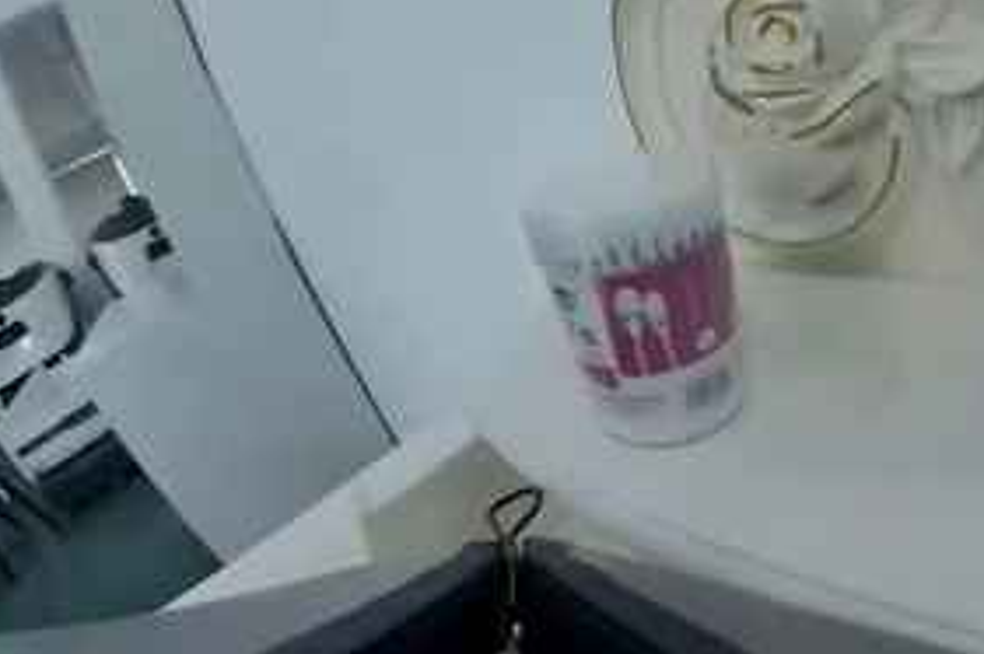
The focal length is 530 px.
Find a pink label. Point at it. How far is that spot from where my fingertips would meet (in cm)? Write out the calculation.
Where the fingertips would meet: pixel (488, 517), depth ≈ 10.7 cm
Pink label: pixel (670, 313), depth ≈ 13.3 cm
Ahead = object depth - fingertip depth = 13.3 - 10.7 = 2.6 cm
Right of the fingertips ≈ 4.5 cm
Down from the fingertips ≈ -4.2 cm
Straight-line distance = √(ahead² + right² + down²) = √(2.6² + 4.5² + (-4.2)²) = 6.7 cm
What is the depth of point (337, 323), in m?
1.289
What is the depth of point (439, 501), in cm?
21.6
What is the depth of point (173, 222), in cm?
110.9
